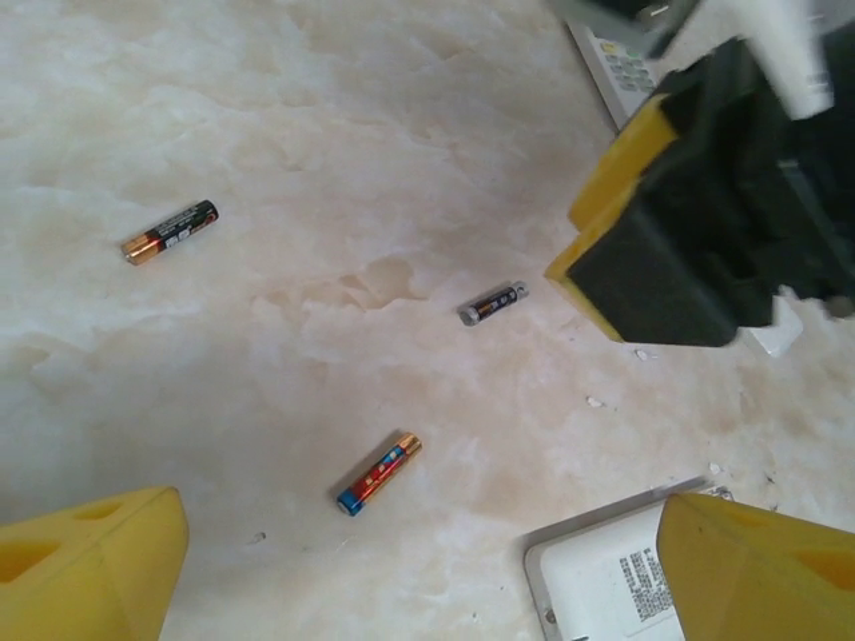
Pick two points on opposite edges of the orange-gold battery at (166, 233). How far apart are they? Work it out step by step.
Actual span ≈ 4.4 cm
Endpoints: (125, 257), (215, 207)
Apparent span = √((215 - 125)² + (257 - 207)²) = 103 px
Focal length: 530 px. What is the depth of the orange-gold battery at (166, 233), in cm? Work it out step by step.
Distance = focal length × actual span / apparent span = 530 × 4.4 / 103 = 22.6 cm
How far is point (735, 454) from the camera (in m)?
0.30
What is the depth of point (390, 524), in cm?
21.8
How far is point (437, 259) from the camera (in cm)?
28.1
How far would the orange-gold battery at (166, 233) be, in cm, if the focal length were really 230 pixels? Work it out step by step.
Distance = focal length × actual span / apparent span = 230 × 4.4 / 103 = 9.8 cm
